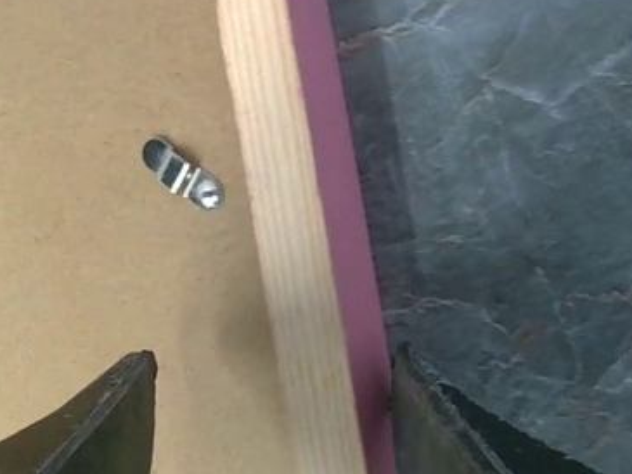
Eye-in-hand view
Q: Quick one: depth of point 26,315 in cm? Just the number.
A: 19.2
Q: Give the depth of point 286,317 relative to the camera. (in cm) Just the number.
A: 14.3
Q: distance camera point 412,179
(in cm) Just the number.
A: 15.3
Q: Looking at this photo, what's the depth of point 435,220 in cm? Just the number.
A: 15.2
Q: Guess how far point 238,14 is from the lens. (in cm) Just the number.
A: 14.6
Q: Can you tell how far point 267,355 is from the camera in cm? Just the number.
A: 16.2
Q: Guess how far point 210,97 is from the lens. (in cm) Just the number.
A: 16.3
